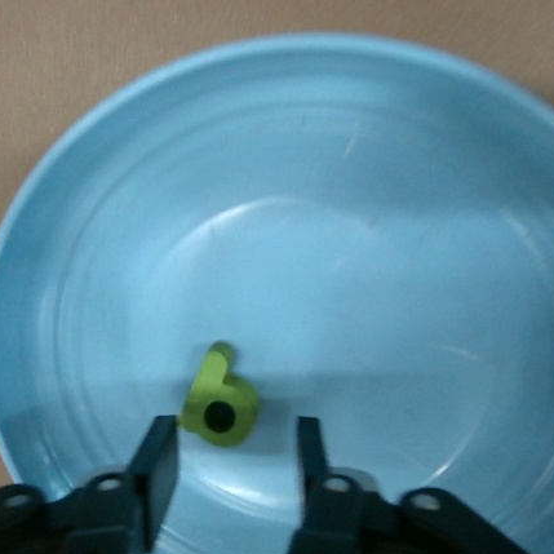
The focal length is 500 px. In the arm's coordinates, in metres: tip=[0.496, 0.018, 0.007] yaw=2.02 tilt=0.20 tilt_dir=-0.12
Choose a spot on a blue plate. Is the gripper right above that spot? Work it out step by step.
Blue plate: at (430, 271)
Going straight down, the gripper lands at: (239, 444)
Gap right in the image ≈ 0.060 m
Gap up in the image ≈ 0.064 m
Image right, in the arm's axes = (cos(yaw), sin(yaw)) = (cos(2.02), sin(2.02)) = (-0.434, 0.901)
Image up, in the arm's axes = (-sin(yaw), cos(yaw)) = (-0.901, -0.434)
Move = gap right × image right + gap up × image up = 0.060 × (-0.434, 0.901) + 0.064 × (-0.901, -0.434) = (-0.084, 0.026) m
Target = tip + move = (0.496, 0.018) + (-0.084, 0.026) = (0.412, 0.044) m
Length of the move = √((-0.084)² + 0.026²) = 0.088 m
Lined up (within 0.02 m)? 0.088 ≥ 0.02, so no
